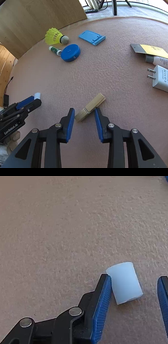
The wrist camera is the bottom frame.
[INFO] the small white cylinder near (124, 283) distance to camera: 12.3 cm
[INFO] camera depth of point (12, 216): 15.6 cm
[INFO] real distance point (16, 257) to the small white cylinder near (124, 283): 9.4 cm
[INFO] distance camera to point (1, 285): 13.8 cm
